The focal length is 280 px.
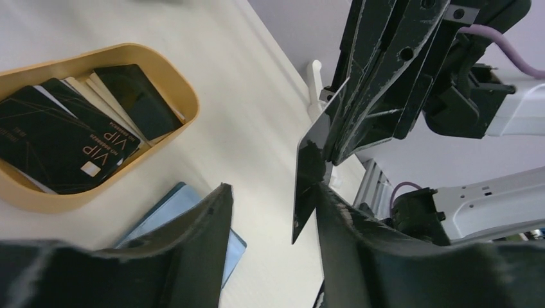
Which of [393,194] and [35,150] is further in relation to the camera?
[393,194]

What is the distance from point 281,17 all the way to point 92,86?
0.555 m

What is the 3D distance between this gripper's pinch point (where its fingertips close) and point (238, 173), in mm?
222

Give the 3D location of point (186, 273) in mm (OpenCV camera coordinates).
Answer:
(-23, 30, 70)

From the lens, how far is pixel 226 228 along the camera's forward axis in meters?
0.125

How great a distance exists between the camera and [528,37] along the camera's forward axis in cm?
51.6

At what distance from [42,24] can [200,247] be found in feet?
1.036

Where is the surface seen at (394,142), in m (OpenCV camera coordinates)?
(0.302, -0.031, 0.714)

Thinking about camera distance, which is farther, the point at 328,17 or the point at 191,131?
the point at 328,17

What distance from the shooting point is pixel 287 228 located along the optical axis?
384 millimetres

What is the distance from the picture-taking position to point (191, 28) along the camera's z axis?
43.6 cm

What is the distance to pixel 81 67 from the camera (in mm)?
246

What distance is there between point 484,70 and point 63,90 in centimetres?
39.8

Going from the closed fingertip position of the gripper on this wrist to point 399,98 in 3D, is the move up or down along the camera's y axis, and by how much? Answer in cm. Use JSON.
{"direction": "up", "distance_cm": 5.9}

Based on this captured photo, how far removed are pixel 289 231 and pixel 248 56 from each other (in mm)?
335

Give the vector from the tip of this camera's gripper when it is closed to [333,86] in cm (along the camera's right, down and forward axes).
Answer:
(4.9, -7.6, 8.4)

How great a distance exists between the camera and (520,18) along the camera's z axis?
0.229 meters

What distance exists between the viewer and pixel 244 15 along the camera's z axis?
59.3cm

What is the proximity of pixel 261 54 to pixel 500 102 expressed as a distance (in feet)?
1.376

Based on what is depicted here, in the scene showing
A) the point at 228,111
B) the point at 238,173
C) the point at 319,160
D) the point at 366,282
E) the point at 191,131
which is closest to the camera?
the point at 366,282

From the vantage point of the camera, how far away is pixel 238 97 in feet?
1.453

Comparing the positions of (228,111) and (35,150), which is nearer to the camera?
(35,150)

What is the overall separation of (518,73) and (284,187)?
0.304 meters

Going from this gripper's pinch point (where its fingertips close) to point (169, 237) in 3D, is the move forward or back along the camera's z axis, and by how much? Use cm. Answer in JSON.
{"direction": "back", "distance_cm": 7.1}

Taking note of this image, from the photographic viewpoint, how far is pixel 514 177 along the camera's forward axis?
1.206 ft

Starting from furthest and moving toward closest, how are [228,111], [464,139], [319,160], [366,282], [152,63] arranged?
[464,139] > [228,111] > [152,63] > [319,160] > [366,282]

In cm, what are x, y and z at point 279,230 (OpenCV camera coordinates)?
(0.3, 10.1, 37.1)
